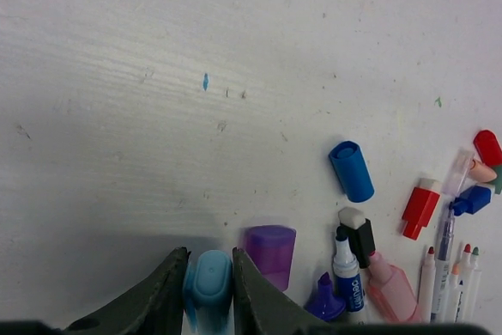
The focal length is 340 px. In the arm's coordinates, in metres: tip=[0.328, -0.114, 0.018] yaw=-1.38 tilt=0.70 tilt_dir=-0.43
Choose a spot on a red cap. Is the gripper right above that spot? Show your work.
Red cap: pixel (420, 211)
Spot straight below the gripper: (205, 245)
Gap right in the picture ≈ 0.147 m
Gap up in the picture ≈ -0.002 m
Picture right, in the arm's axes = (cos(yaw), sin(yaw)) = (cos(-1.38), sin(-1.38)) = (0.190, -0.982)
Picture up, in the arm's axes = (-sin(yaw), cos(yaw)) = (0.982, 0.190)
Move = gap right · picture right + gap up · picture up = 0.147 · (0.190, -0.982) + (-0.002) · (0.982, 0.190) = (0.026, -0.145) m
New position = tip + move = (0.328, -0.114) + (0.026, -0.145) = (0.354, -0.259) m
Distance to move = √(0.026² + (-0.145)²) = 0.147 m
Lined up (within 0.02 m)? 0.147 ≥ 0.02, so no
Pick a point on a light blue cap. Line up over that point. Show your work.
Light blue cap: pixel (208, 286)
Spot straight below the gripper: (205, 245)
Gap right in the picture ≈ -0.015 m
Gap up in the picture ≈ 0.003 m
Picture right, in the arm's axes = (cos(yaw), sin(yaw)) = (cos(-1.38), sin(-1.38)) = (0.190, -0.982)
Picture up, in the arm's axes = (-sin(yaw), cos(yaw)) = (0.982, 0.190)
Move = gap right · picture right + gap up · picture up = -0.015 · (0.190, -0.982) + 0.003 · (0.982, 0.190) = (0.000, 0.015) m
New position = tip + move = (0.328, -0.114) + (0.000, 0.015) = (0.328, -0.099) m
Distance to move = √(0.000² + 0.015²) = 0.015 m
Lined up already (within 0.02 m)? 0.015 < 0.02, so yes
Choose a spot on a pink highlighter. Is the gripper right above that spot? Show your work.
Pink highlighter: pixel (390, 286)
Spot straight below the gripper: (205, 245)
Gap right in the picture ≈ 0.127 m
Gap up in the picture ≈ -0.050 m
Picture right, in the arm's axes = (cos(yaw), sin(yaw)) = (cos(-1.38), sin(-1.38)) = (0.190, -0.982)
Picture up, in the arm's axes = (-sin(yaw), cos(yaw)) = (0.982, 0.190)
Move = gap right · picture right + gap up · picture up = 0.127 · (0.190, -0.982) + (-0.050) · (0.982, 0.190) = (-0.025, -0.134) m
New position = tip + move = (0.328, -0.114) + (-0.025, -0.134) = (0.303, -0.248) m
Distance to move = √((-0.025)² + (-0.134)²) = 0.136 m
Lined up (within 0.02 m)? 0.136 ≥ 0.02, so no
